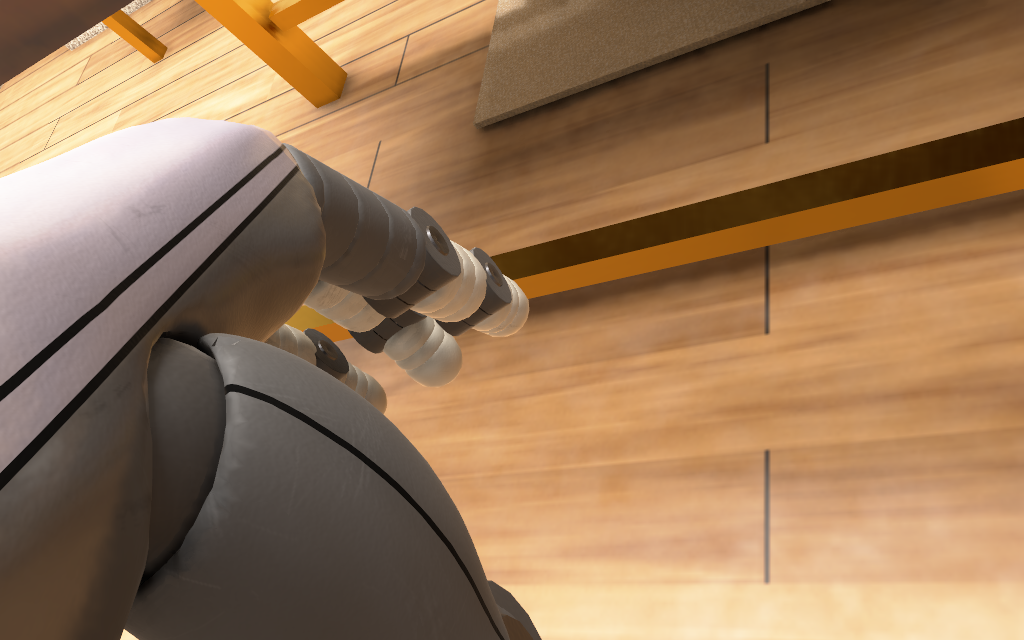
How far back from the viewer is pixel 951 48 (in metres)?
1.039

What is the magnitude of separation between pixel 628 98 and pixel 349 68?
801 mm

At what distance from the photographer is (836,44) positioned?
1144 millimetres

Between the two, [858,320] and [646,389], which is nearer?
[858,320]

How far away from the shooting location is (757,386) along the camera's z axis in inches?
38.40

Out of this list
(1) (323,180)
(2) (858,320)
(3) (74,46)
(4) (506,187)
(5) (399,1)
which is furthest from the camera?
(3) (74,46)

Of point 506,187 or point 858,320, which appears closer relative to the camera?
point 858,320

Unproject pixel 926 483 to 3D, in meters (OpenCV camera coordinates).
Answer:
(0.389, 0.153, 0.826)

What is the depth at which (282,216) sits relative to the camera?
0.350 feet

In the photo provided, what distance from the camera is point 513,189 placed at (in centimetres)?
138.2

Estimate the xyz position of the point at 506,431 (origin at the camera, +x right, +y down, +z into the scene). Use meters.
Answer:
(-0.007, 0.146, 1.154)

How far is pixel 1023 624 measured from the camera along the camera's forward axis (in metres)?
0.731

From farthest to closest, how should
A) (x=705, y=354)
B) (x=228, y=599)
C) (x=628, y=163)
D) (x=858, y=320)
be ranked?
(x=628, y=163) → (x=705, y=354) → (x=858, y=320) → (x=228, y=599)

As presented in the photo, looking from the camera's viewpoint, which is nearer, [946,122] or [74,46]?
[946,122]

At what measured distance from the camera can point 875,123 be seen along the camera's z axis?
1.051 meters

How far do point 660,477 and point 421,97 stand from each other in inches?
38.07

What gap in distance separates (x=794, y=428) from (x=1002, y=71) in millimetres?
470

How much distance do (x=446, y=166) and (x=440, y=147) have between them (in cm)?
5.7

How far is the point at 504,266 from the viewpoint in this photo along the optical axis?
38.30 inches

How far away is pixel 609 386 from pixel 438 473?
270 mm

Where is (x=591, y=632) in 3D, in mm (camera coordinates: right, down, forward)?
(86, 337, 950)

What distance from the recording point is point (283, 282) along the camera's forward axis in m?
0.104

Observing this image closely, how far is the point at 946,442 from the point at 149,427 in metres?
0.888
